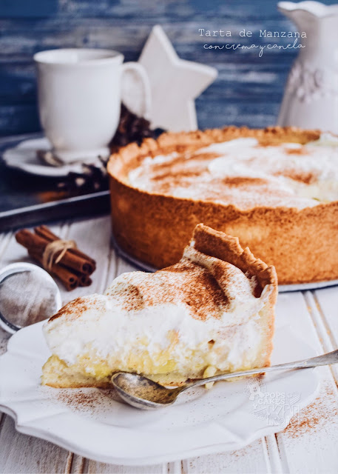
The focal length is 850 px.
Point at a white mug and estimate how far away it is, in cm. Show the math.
Location: (81, 98)
Endpoints: (72, 161), (89, 49)
Size in pixels = √((89 − 72)² + (161 − 49)²) = 113 px
Actual size ≈ 10.4 cm
Depth = focal length × actual size / size in pixels = 850 × 10.4 / 113 = 78.2 cm
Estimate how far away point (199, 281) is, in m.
0.508
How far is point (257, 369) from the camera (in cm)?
48.0
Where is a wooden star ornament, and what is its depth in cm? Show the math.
Location: (172, 84)
Endpoints: (157, 25), (185, 130)
Size in pixels = √((185 − 157)² + (130 − 25)²) = 109 px
Actual size ≈ 12.4 cm
Depth = focal length × actual size / size in pixels = 850 × 12.4 / 109 = 96.7 cm
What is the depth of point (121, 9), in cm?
95.5
